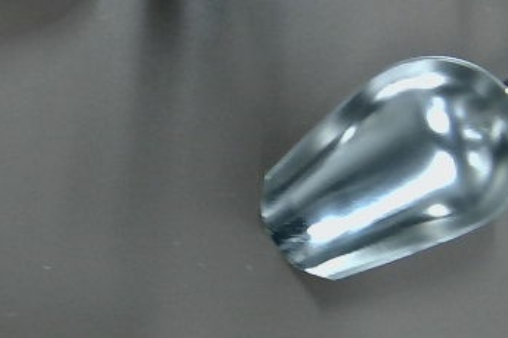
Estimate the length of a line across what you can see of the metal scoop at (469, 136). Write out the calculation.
Physical span ~ 9.2 cm
Edges: (430, 57), (505, 207)
Span in the image = sqrt((505 - 430)**2 + (207 - 57)**2) = 168 px
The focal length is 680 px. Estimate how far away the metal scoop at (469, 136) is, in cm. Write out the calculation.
Distance from the camera = focal length * physical span / span in the image = 680 * 9.2 / 168 = 37.2 cm
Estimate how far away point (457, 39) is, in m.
0.422
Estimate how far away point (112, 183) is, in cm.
39.8
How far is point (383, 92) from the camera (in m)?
0.382
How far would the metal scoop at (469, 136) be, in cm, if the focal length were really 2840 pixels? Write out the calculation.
Distance from the camera = focal length * physical span / span in the image = 2840 * 9.2 / 168 = 155.5 cm
